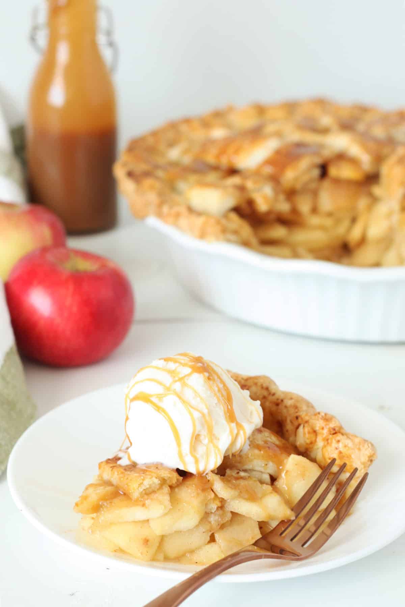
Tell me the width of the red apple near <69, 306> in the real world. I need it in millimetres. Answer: The red apple near <69, 306>: about 75 millimetres.
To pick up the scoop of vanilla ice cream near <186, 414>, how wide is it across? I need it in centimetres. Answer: Roughly 5.9 centimetres.
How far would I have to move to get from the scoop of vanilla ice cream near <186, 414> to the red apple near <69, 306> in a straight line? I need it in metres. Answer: My estimate is 0.186 metres.
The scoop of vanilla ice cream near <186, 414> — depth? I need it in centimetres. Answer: 50.8 centimetres from the camera.
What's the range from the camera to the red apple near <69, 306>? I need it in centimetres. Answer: 67.4 centimetres, roughly.
